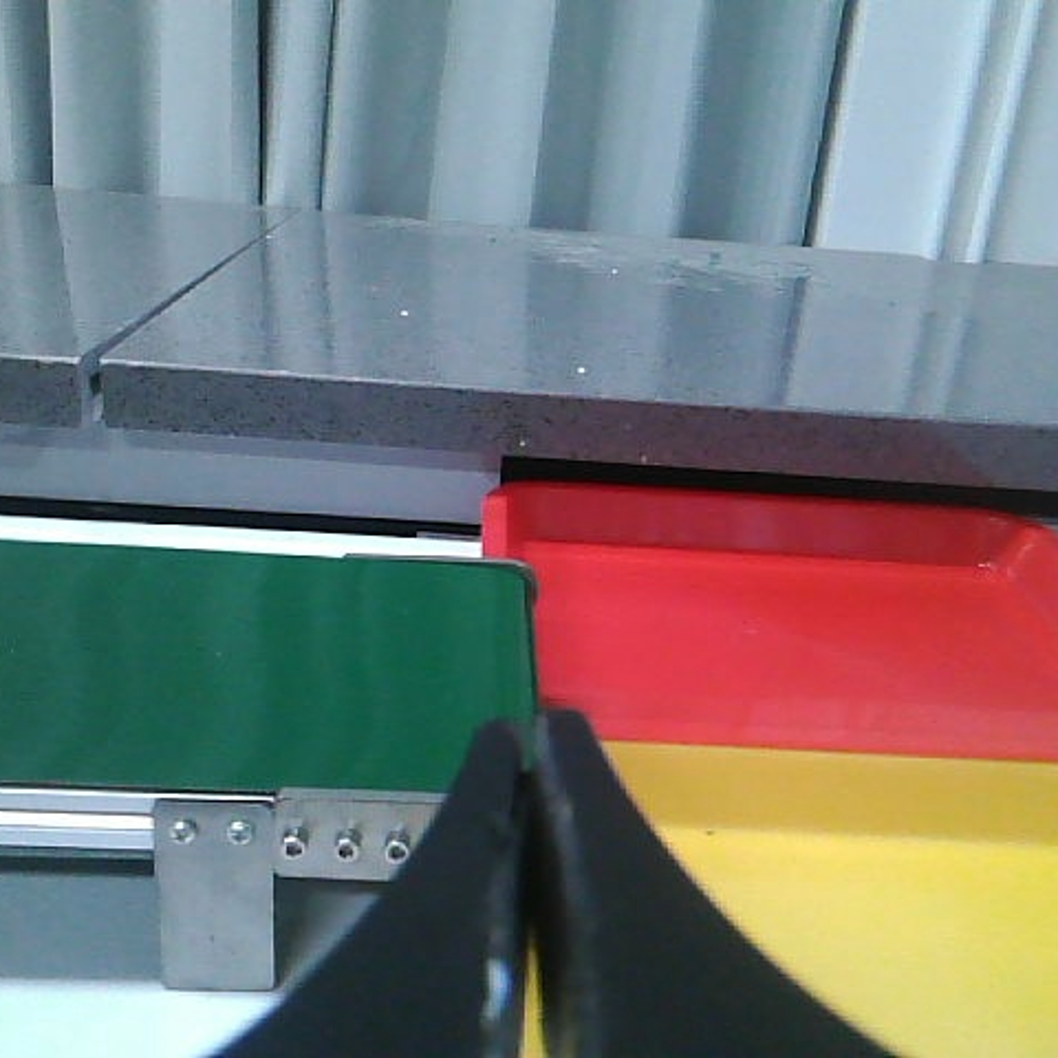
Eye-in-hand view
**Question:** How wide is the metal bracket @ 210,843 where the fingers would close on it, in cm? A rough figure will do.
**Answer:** Around 3 cm

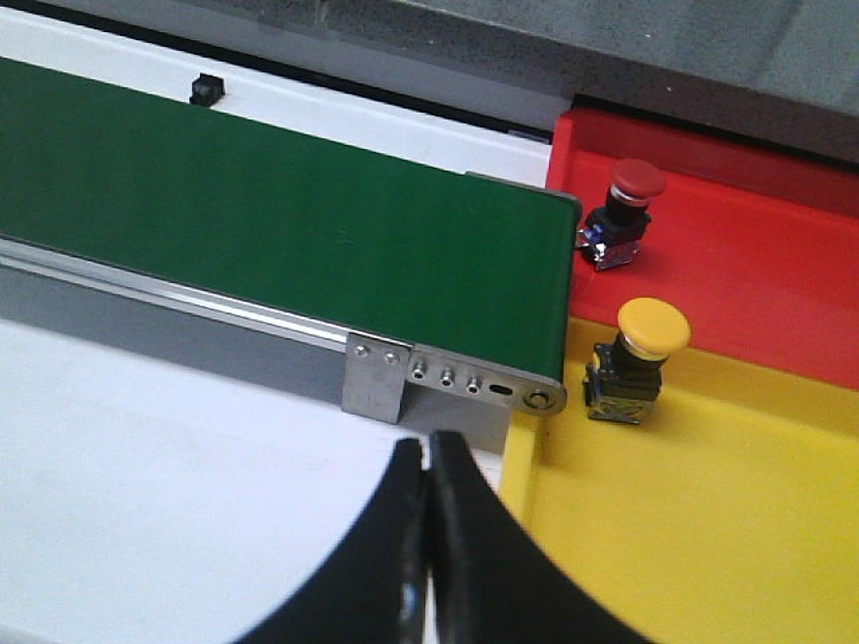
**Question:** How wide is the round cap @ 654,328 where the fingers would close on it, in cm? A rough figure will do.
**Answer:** Around 4 cm

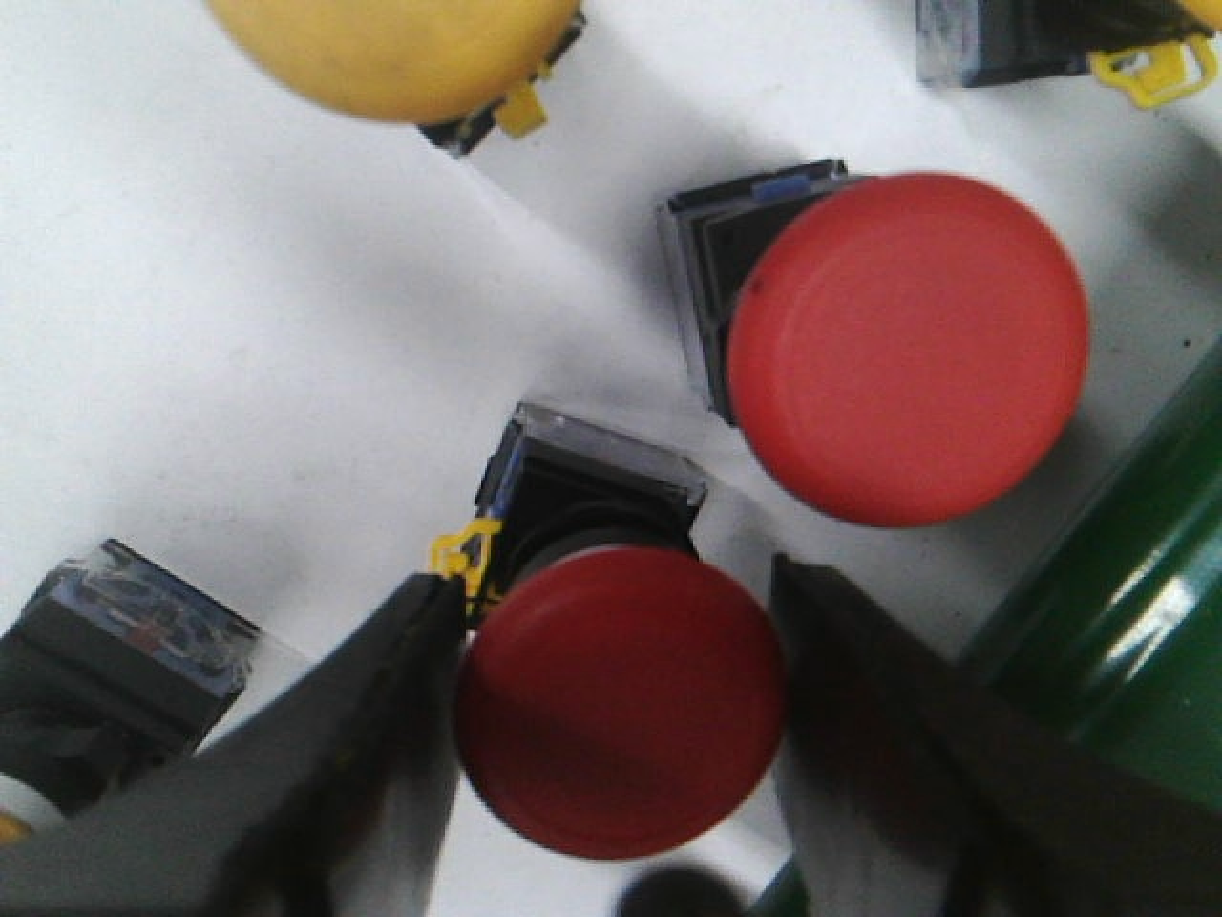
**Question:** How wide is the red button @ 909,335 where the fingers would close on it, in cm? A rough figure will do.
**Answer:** Around 4 cm

